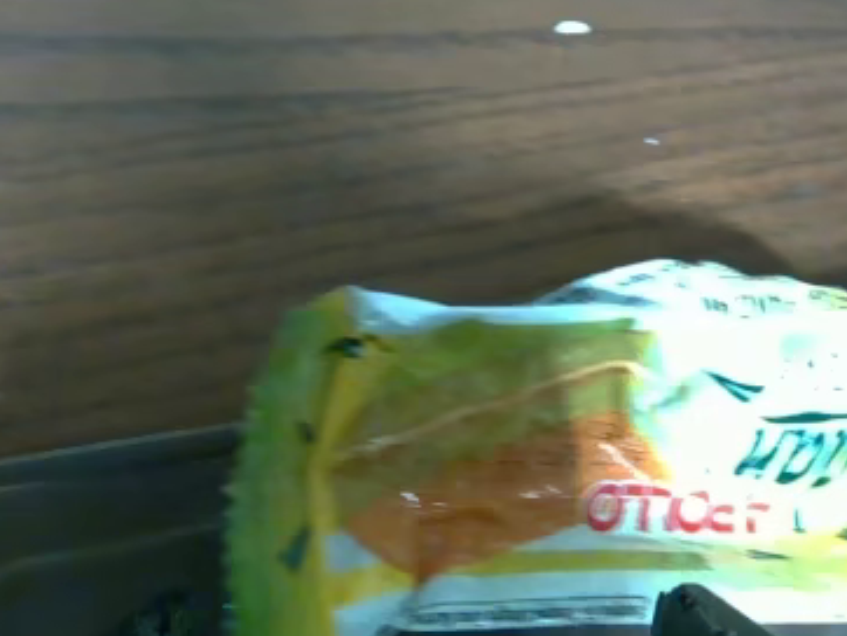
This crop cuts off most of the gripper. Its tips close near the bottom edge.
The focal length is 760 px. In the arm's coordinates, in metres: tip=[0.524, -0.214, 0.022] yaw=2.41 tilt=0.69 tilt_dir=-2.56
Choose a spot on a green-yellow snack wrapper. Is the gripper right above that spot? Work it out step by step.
Green-yellow snack wrapper: at (691, 424)
Spot straight below the gripper: (411, 623)
Error right in the image ≈ 0.040 m
Error up in the image ≈ 0.027 m
Image right, in the arm's axes = (cos(yaw), sin(yaw)) = (cos(2.41), sin(2.41)) = (-0.744, 0.668)
Image up, in the arm's axes = (-sin(yaw), cos(yaw)) = (-0.668, -0.744)
Move = error right * image right + error up * image up = 0.040 * (-0.744, 0.668) + 0.027 * (-0.668, -0.744) = (-0.048, 0.007) m
Goal = tip + move = (0.524, -0.214) + (-0.048, 0.007) = (0.476, -0.207) m
Length of the move = sqrt((-0.048)^2 + 0.007^2) = 0.049 m
Lined up (within 0.02 m)? 0.049 >= 0.02, so no
